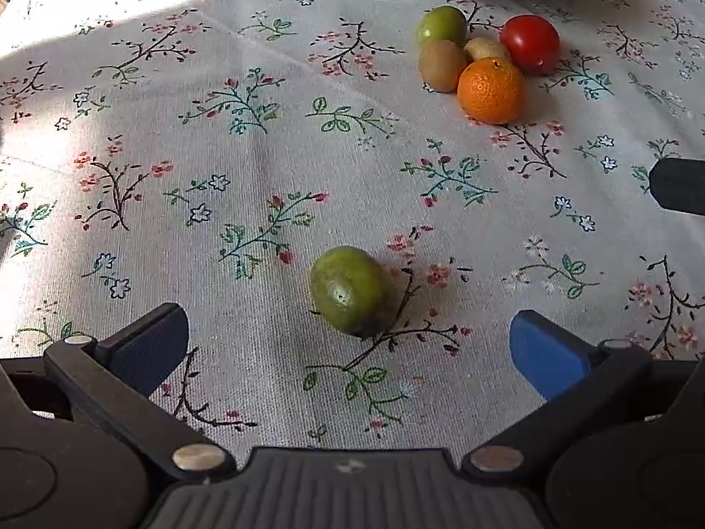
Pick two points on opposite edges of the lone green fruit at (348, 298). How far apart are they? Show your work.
Real size ≈ 2.7 cm
Opposite edges: (329, 325), (376, 260)
Size in pixels = √((376 - 329)² + (325 - 260)²) = 80 px
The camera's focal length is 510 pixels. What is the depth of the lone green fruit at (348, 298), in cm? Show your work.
Depth = focal length · real size / size in pixels = 510 · 2.7 / 80 = 17.2 cm
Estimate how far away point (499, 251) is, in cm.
19.9
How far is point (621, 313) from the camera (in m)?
0.180
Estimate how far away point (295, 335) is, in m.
0.173
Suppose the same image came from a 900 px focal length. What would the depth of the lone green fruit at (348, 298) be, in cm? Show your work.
Depth = focal length · real size / size in pixels = 900 · 2.7 / 80 = 30.4 cm
